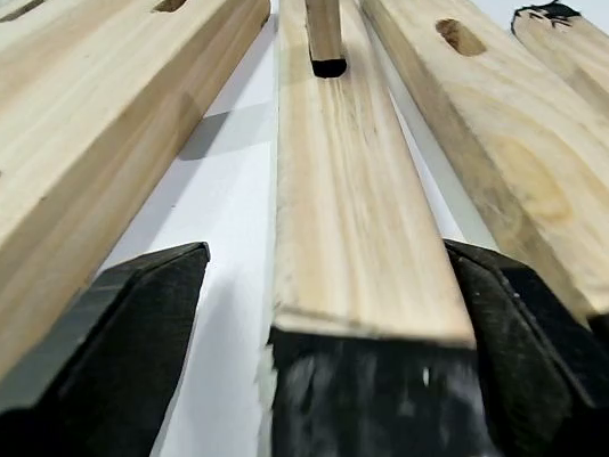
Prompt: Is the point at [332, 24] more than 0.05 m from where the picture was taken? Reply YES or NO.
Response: YES

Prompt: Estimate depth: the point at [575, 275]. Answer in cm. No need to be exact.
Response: about 7 cm

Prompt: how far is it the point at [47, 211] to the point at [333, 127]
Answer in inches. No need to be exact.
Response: about 3 in

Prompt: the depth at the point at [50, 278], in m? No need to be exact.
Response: about 0.09 m

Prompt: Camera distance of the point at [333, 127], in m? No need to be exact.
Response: about 0.11 m

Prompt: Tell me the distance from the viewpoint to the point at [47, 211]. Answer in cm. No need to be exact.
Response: about 9 cm

